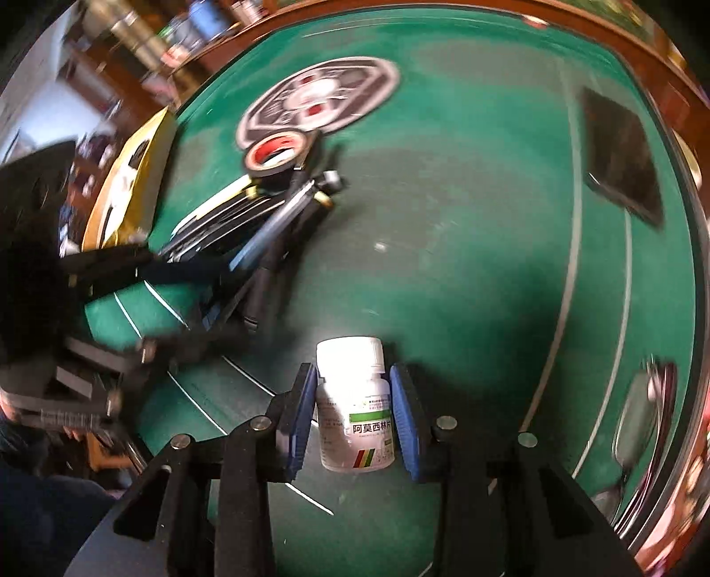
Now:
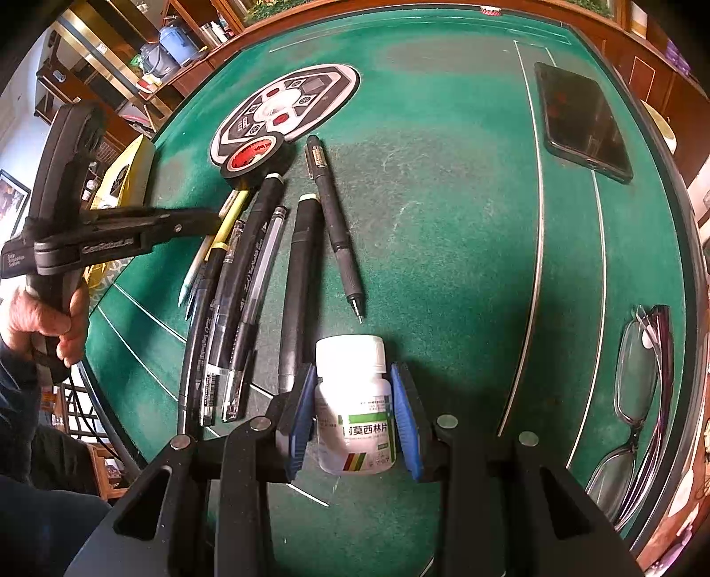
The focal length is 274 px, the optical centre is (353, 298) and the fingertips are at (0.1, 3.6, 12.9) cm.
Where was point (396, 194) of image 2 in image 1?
[430, 209]
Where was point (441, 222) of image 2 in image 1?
[473, 244]
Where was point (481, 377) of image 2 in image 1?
[496, 400]
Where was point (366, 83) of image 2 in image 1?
[405, 83]
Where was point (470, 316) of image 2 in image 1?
[492, 340]
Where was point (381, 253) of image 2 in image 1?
[409, 268]
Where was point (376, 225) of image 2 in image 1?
[407, 239]
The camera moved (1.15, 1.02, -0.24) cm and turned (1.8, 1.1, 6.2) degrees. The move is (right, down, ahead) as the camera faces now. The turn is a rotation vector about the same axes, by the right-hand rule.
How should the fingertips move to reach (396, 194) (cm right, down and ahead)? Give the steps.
Match in image 1: (430, 209)
Lens distortion: too large to triangulate
Depth by eye ≈ 15.9 cm
Right of the camera ≈ 2.7 cm
Down from the camera ≈ -6.5 cm
Offset = (right, down, depth) - fingertips = (2.7, -6.5, 15.9) - (0.1, 3.6, 12.9) = (2.6, -10.1, 3.0) cm
Between the fingers? no
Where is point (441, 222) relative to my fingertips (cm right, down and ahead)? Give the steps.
Match in image 1: (473, 244)
Lens distortion: too large to triangulate
Depth by eye ≈ 14.4 cm
Right of the camera ≈ 5.0 cm
Down from the camera ≈ -4.3 cm
Offset = (right, down, depth) - fingertips = (5.0, -4.3, 14.4) - (0.1, 3.6, 12.9) = (4.9, -7.9, 1.5) cm
Between the fingers? no
